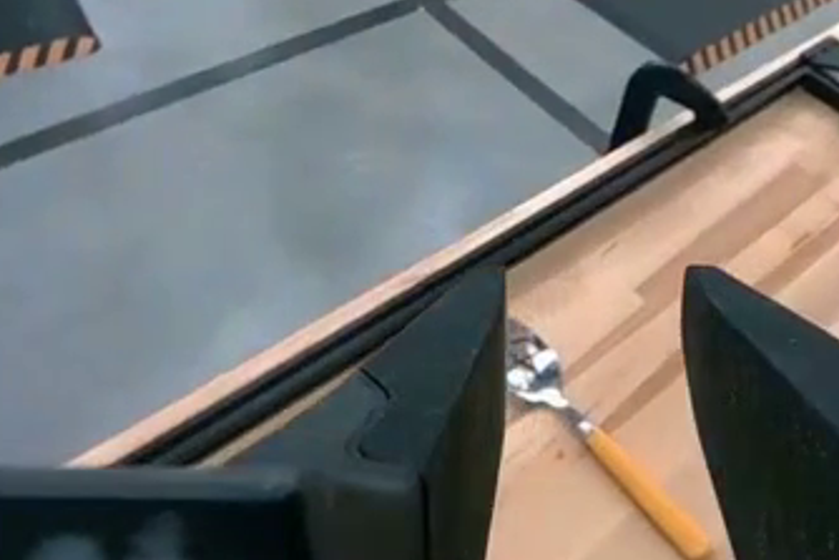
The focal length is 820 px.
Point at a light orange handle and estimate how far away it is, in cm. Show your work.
Pixel: (666, 518)
Edge pixels: (590, 434), (708, 558)
Size in pixels = √((708 - 590)² + (558 - 434)²) = 171 px
Physical size ≈ 9.9 cm
Distance from the camera = focal length · physical size / size in pixels = 820 · 9.9 / 171 = 47.5 cm
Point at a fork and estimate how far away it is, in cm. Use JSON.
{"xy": [533, 360], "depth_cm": 55.6}
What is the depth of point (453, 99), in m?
2.108
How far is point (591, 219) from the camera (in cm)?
66.3
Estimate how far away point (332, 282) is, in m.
1.658
